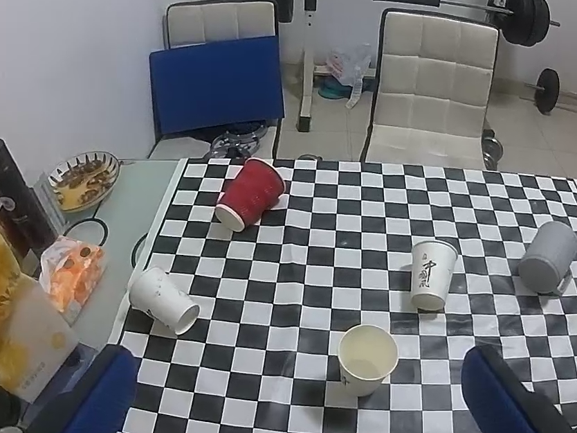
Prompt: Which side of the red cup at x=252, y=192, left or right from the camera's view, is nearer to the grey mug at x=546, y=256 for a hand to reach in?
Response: right

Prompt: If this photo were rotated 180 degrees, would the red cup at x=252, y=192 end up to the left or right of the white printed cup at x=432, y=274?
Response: right

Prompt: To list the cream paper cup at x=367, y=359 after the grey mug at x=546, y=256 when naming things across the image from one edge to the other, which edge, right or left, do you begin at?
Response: right

